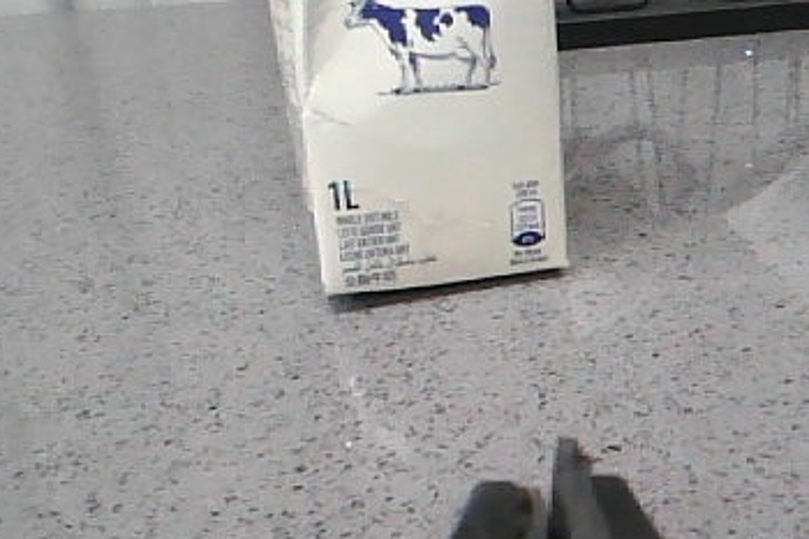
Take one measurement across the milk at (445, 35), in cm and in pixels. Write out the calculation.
Actual span: about 7.5 cm
Opposite edges: (278, 45), (552, 29)
Span in the image = sqrt((552 - 278)^2 + (45 - 29)^2) = 274 px
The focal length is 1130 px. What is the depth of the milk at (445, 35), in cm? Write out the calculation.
Depth = focal length * actual span / span in the image = 1130 * 7.5 / 274 = 30.9 cm
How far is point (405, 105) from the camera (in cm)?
31.0
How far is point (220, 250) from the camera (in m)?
0.383
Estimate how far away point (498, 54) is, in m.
0.310
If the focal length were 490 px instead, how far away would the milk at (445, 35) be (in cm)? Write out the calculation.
Depth = focal length * actual span / span in the image = 490 * 7.5 / 274 = 13.4 cm
